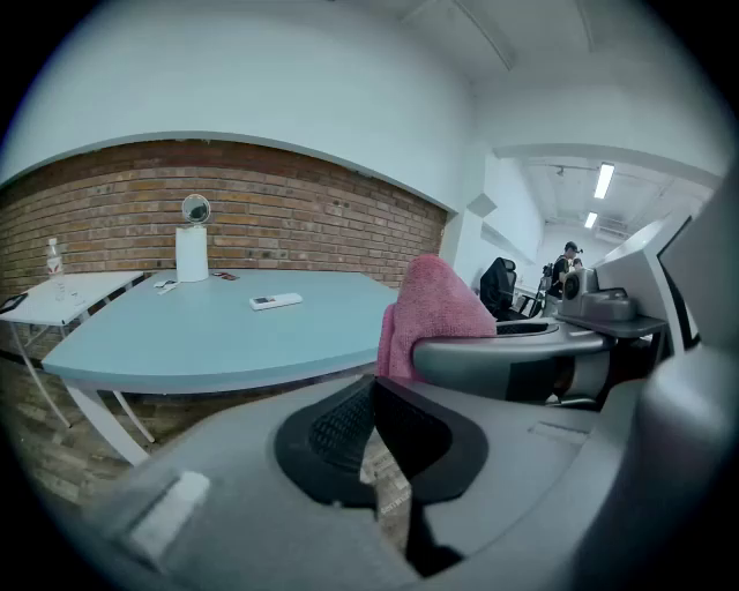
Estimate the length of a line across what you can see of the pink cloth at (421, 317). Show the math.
Real span ≈ 8.0 cm
Edges: (379, 344), (469, 288)
Span in the image = sqrt((469 - 379)^2 + (344 - 288)^2) = 106 px
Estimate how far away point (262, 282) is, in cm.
66.3
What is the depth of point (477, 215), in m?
1.49
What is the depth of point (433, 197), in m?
1.19
